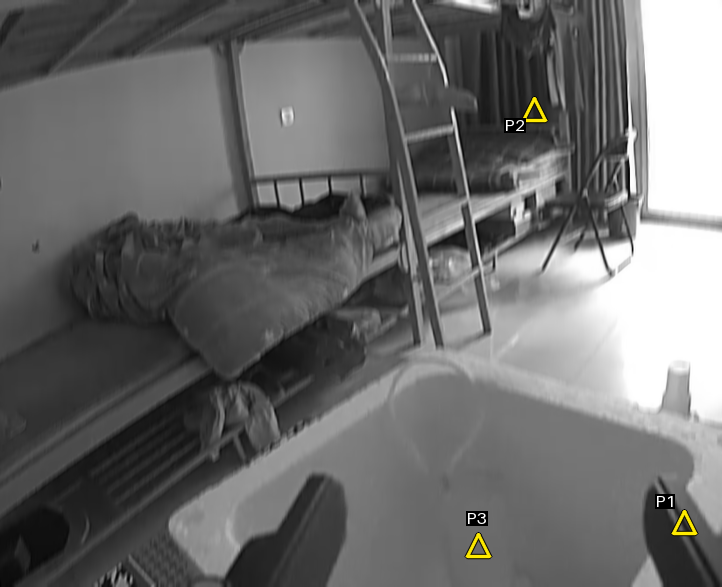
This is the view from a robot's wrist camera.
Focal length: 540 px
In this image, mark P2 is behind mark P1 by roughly 3.52 metres.
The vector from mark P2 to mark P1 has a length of 3.96 metres.
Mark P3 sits 0.24 metres from the camera.
